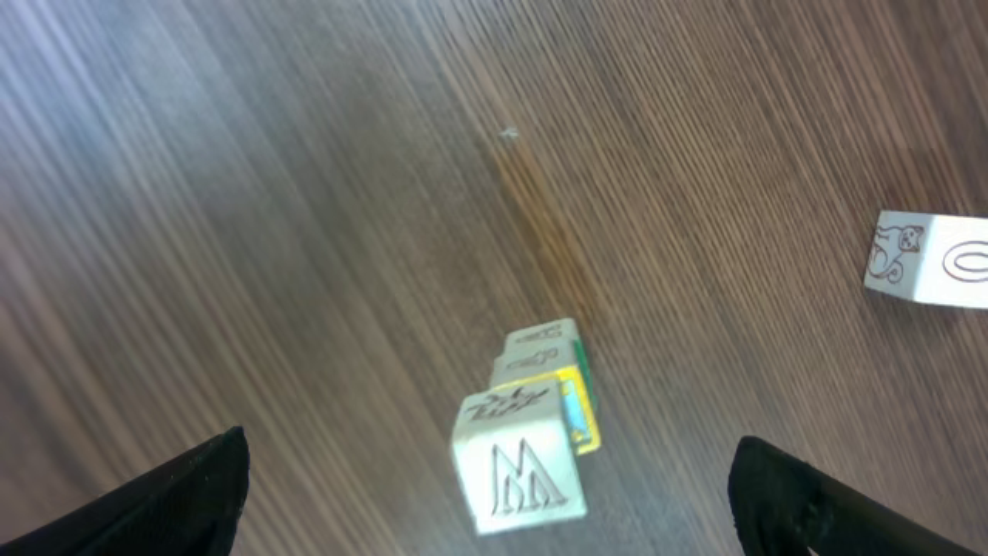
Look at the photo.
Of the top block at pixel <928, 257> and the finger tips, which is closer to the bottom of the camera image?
The finger tips
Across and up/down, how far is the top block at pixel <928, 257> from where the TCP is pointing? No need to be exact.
15 centimetres to the right, 1 centimetre up
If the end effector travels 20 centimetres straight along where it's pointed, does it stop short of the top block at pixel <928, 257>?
No
